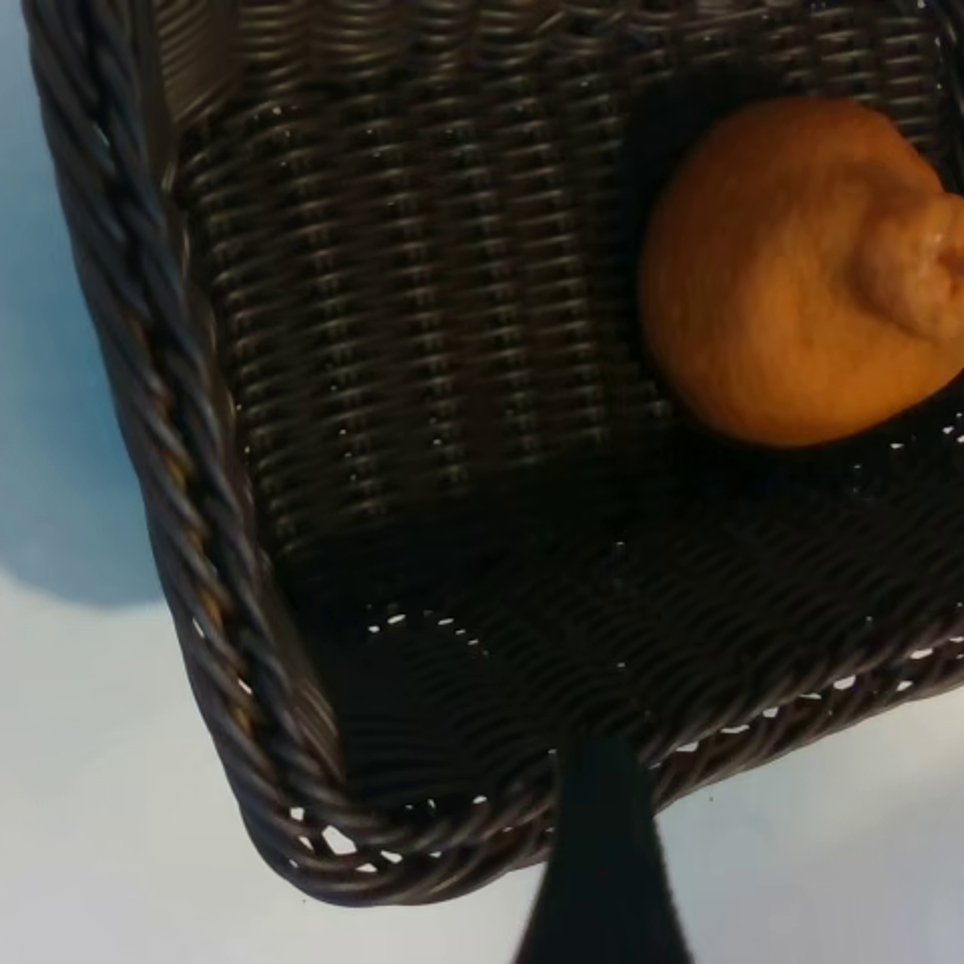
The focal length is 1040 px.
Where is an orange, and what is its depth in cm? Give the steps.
Location: (820, 290)
Edges: (688, 158), (918, 400)
Size in pixels = √((918 − 688)² + (400 − 158)²) = 334 px
True size ≈ 8.9 cm
Depth = focal length × true size ÷ size in pixels = 1040 × 8.9 ÷ 334 = 27.7 cm
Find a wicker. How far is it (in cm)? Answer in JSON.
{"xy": [454, 551], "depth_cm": 28.9}
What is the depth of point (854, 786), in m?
0.39
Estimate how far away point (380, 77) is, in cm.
26.4
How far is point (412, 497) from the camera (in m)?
0.28
